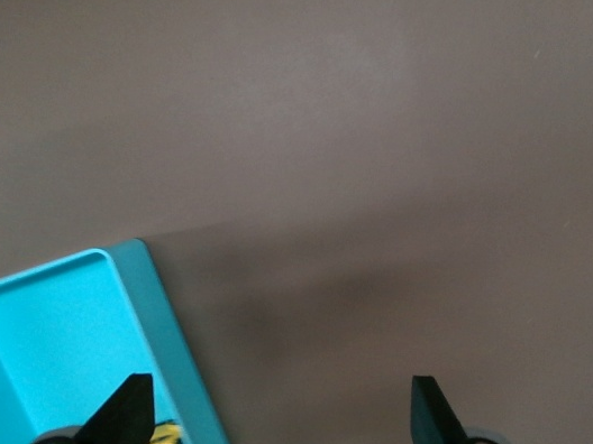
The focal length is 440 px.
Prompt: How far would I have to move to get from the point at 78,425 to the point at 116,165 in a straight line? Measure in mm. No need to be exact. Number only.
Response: 331

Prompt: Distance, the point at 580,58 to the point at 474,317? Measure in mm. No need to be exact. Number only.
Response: 312

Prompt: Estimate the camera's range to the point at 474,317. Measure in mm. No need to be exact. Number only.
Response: 510

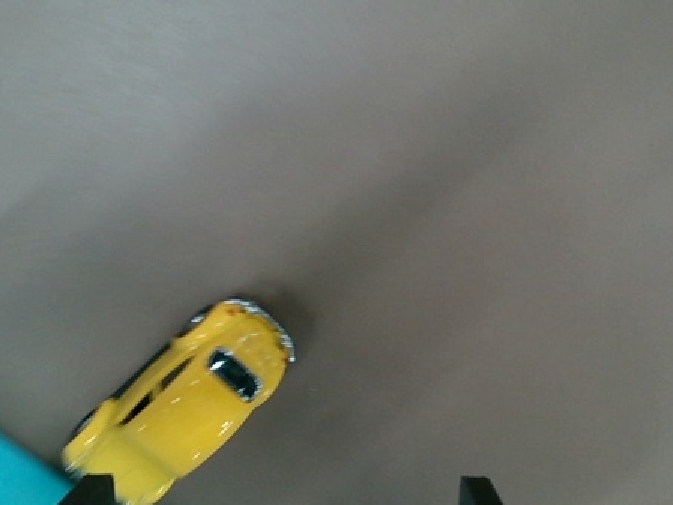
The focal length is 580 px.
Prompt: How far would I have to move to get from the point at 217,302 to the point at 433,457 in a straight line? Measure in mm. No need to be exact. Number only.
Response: 139

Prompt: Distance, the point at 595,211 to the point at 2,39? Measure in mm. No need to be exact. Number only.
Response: 263

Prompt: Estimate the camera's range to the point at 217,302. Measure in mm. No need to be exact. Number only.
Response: 251

